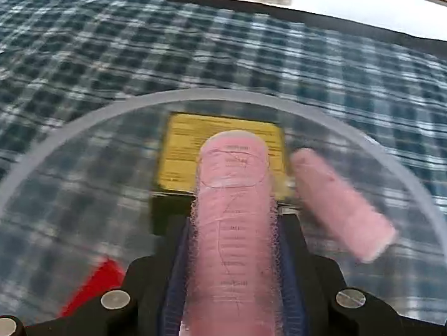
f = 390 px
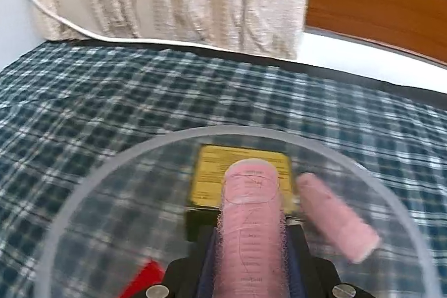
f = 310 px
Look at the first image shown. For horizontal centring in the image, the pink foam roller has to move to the left.
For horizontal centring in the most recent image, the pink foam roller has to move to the left.
